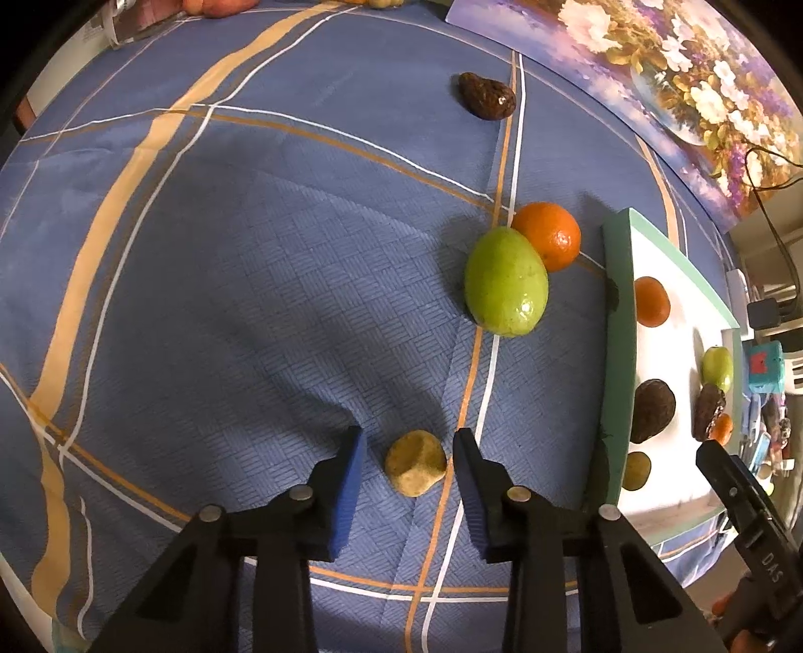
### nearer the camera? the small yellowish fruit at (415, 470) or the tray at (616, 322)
small yellowish fruit

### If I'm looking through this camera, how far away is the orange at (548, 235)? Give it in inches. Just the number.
5

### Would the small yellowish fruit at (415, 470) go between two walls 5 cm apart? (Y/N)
Y

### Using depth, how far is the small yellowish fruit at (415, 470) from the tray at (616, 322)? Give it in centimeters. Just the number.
14

